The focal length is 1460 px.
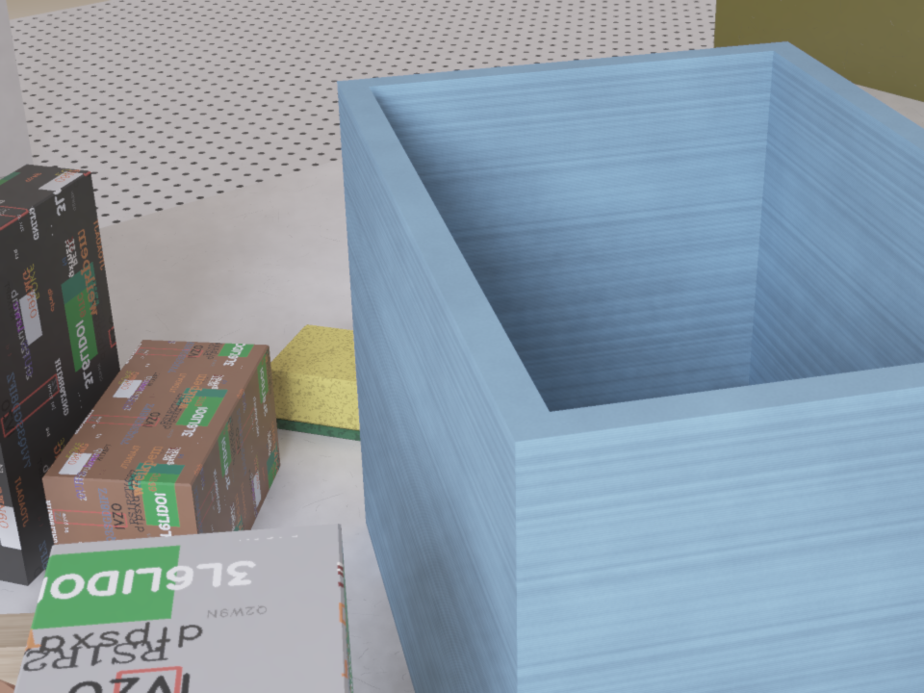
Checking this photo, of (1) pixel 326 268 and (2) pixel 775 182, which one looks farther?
(1) pixel 326 268

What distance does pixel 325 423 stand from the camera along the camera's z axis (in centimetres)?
77.7

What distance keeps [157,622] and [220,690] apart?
30 mm

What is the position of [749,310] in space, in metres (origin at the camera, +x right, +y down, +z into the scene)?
(0.135, -0.017, 0.688)

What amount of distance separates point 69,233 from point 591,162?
0.24m

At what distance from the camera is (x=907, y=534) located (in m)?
0.39

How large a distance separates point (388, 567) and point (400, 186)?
20.5 centimetres

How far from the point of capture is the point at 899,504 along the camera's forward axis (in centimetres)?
38.1

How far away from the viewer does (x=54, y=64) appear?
4.52m

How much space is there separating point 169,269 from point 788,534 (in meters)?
0.68

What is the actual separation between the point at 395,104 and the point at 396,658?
23.2 centimetres

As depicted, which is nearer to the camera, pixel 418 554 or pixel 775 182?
pixel 418 554

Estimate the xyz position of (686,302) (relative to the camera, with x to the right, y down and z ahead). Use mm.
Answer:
(104, -20, 679)

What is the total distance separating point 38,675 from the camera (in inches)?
12.43

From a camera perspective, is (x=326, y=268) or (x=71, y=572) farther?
(x=326, y=268)

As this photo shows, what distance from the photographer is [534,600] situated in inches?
14.53

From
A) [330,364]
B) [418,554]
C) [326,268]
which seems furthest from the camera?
[326,268]

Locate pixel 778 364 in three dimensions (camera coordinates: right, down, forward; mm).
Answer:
(144, 8, 668)

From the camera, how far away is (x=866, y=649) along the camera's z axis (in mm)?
402

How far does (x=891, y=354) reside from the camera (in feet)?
1.83

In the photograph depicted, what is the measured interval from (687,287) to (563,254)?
0.06 metres

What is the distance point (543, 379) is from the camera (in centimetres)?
68.1

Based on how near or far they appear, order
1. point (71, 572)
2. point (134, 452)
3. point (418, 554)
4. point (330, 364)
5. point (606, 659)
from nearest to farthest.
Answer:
point (71, 572) < point (606, 659) < point (418, 554) < point (134, 452) < point (330, 364)
